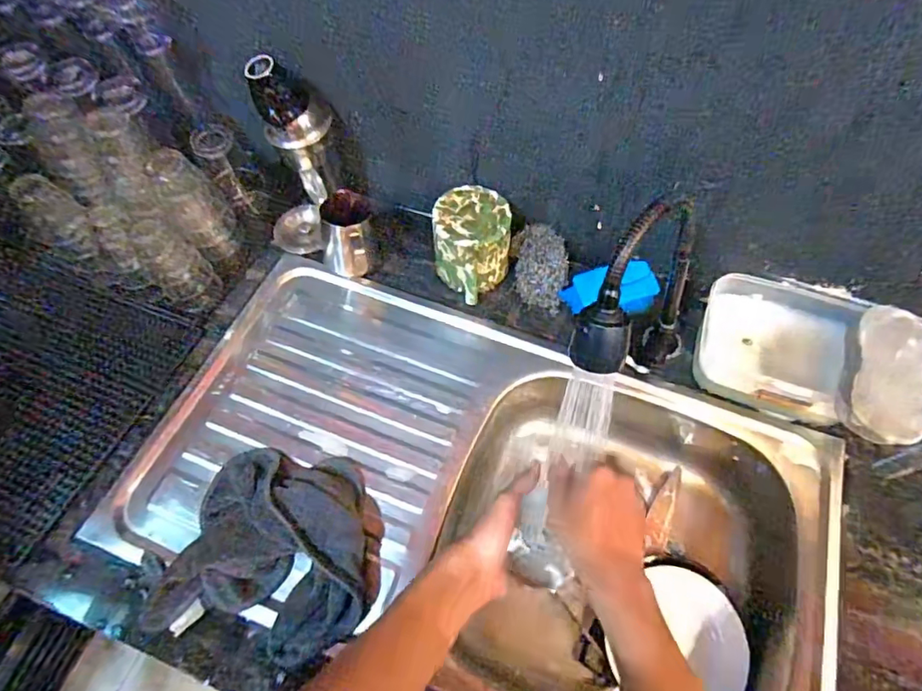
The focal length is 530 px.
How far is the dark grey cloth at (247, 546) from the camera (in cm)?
53.7
